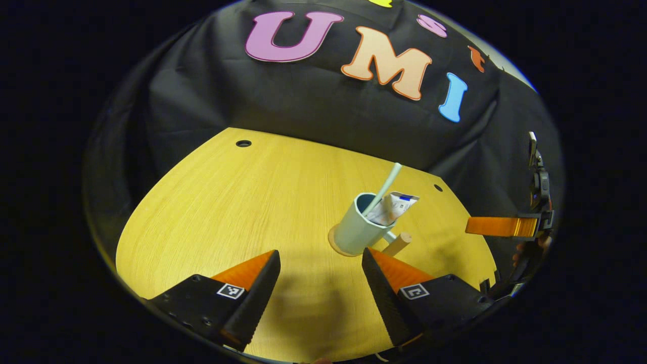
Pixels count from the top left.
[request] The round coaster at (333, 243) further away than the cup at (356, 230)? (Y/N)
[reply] Y
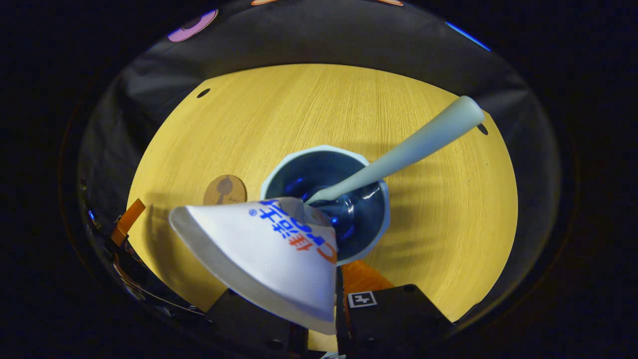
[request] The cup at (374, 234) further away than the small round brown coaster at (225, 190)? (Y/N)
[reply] N
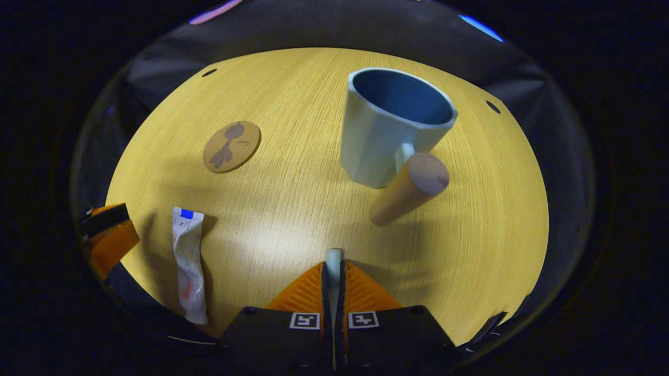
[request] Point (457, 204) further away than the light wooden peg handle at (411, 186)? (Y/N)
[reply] Y
